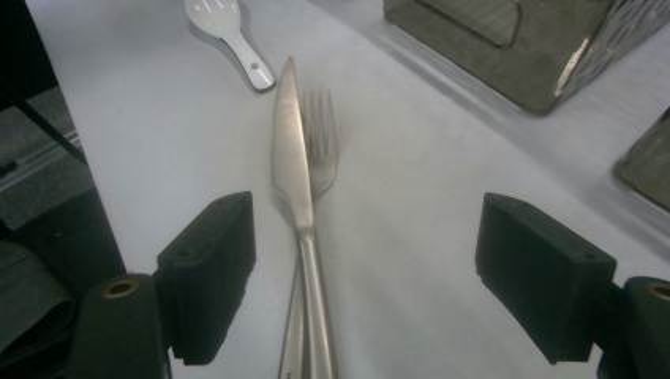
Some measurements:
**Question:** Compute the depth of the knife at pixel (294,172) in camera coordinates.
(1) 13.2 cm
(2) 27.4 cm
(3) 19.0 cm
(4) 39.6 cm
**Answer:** 3

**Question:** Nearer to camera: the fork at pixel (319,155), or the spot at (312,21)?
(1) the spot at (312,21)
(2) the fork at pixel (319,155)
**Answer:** 2

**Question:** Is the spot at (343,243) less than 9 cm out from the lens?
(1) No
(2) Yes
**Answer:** 1

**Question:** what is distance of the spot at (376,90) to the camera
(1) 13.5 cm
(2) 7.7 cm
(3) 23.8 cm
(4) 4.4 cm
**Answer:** 3

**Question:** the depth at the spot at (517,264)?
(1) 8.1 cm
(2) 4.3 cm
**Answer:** 1

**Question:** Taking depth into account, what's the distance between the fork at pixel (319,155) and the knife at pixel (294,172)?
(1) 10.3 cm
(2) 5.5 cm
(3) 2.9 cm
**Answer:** 3

